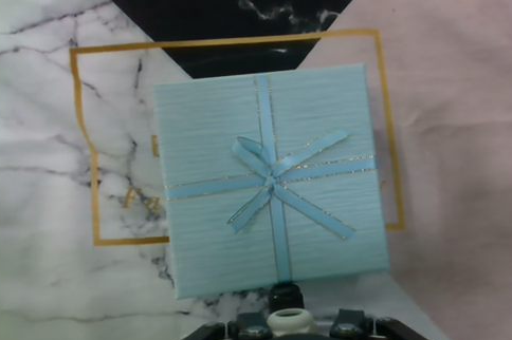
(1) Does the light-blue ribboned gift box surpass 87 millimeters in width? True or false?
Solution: true
